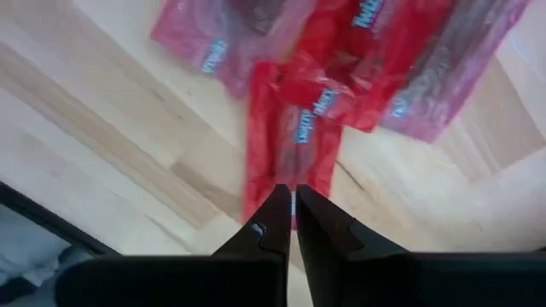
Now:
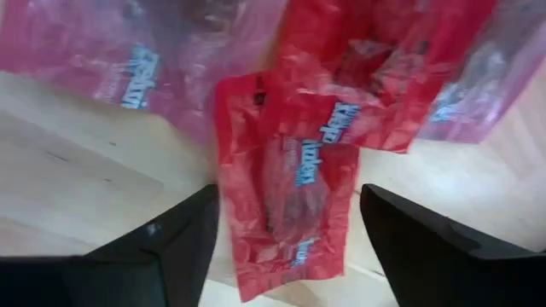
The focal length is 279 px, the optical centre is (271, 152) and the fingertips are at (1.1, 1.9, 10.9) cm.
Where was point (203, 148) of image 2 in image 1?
[241, 106]
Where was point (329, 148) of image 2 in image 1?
[318, 120]
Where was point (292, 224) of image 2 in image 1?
[288, 173]
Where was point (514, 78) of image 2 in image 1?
[453, 94]
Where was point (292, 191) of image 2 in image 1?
[290, 146]
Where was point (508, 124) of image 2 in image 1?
[456, 133]
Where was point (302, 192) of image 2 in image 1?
[297, 148]
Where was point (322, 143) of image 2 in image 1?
[315, 115]
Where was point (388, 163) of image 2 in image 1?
[363, 146]
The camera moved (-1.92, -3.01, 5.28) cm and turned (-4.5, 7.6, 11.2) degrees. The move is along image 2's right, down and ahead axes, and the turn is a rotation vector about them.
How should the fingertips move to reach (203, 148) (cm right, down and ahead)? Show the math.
In image 1: (241, 106)
Lens distortion: small
Corrected for the turn = (241, 106) rotated by (4.5, -7.6, -11.2) degrees = (191, 93)
Parallax in y = 93 - 148 = -55 px
Pixels from centre = 93 - 152 = -59 px
Depth = (focal length * move down - pixels from centre * move ahead) / parallax = (279 * (-3.01) - (-59) * 5.28) / (-55) = (-839.79 - (-311.52)) / (-55) = -528.27 / (-55) = 9.6 cm
Right of the camera = (x - centre x) * depth / focal length = (203 - 271) * 9.6 / 279 = -2.3 cm
Down from the camera = (y - centre y) * depth / focal length = (148 - 152) * 9.6 / 279 = -0.1 cm
Offset = (right, down, depth) - fingertips = (-2.3, -0.1, 9.6) - (1.1, 1.9, 10.9) = (-3.4, -2.0, -1.3) cm
Would the fingertips close on that exact spot? no
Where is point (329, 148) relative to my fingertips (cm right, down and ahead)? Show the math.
In image 1: (318, 120)
Lens distortion: small
Corrected for the turn = (318, 120) rotated by (4.5, -7.6, -11.2) degrees = (272, 93)
Parallax in x = 272 - 329 = -57 px
Pixels from centre = 272 - 271 = 1 px
Depth = (focal length * move right - pixels from centre * move ahead) / parallax = (279 * (-1.92) - 1 * 5.28) / (-57) = (-535.68 - 5.28) / (-57) = -540.96 / (-57) = 9.5 cm
Right of the camera = (x - centre x) * depth / focal length = (329 - 271) * 9.5 / 279 = 2.0 cm
Down from the camera = (y - centre y) * depth / focal length = (148 - 152) * 9.5 / 279 = -0.1 cm
Offset = (right, down, depth) - fingertips = (2.0, -0.1, 9.5) - (1.1, 1.9, 10.9) = (0.9, -2.0, -1.4) cm
Would the fingertips close on that exact spot? no
